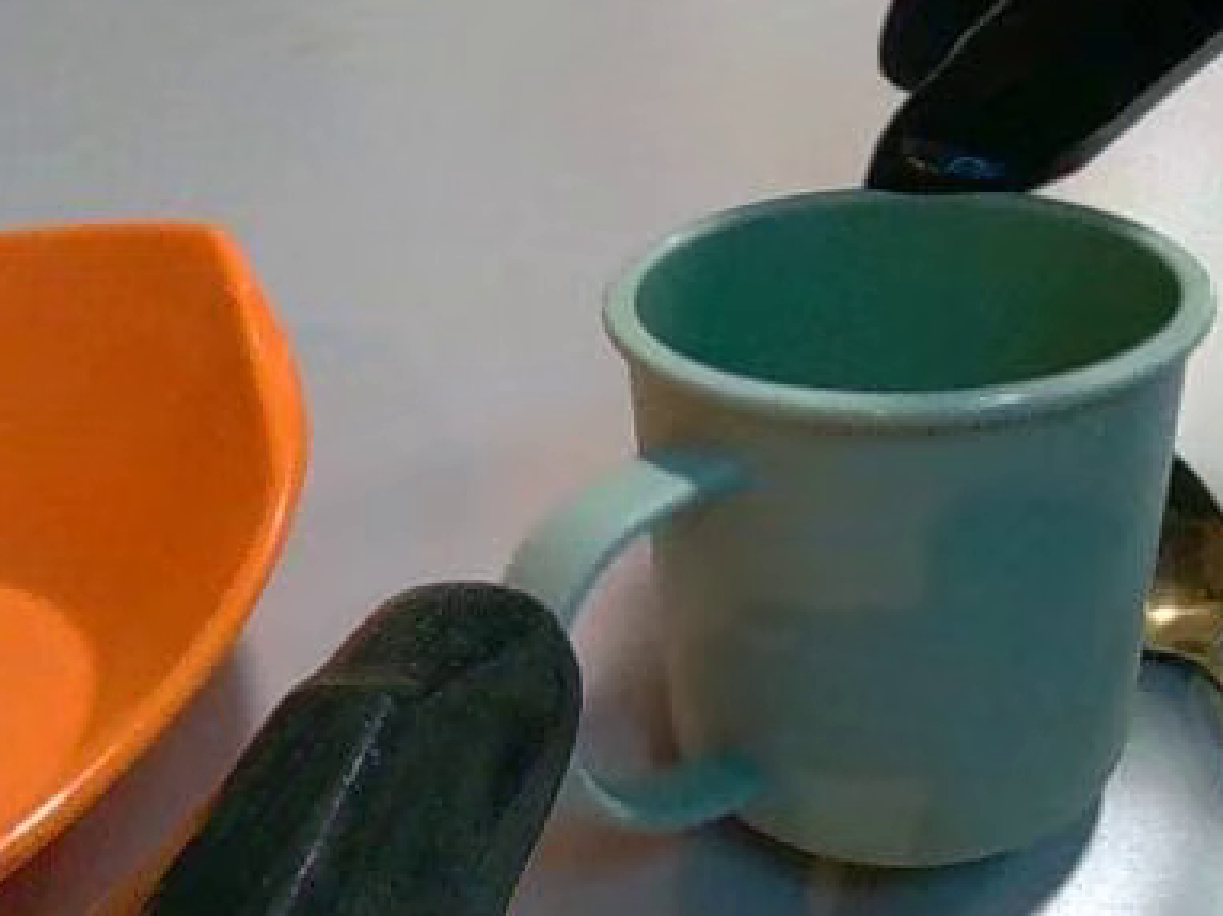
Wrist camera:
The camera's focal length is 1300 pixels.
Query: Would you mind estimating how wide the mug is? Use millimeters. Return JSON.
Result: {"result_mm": 77}
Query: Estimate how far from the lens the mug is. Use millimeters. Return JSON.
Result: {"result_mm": 162}
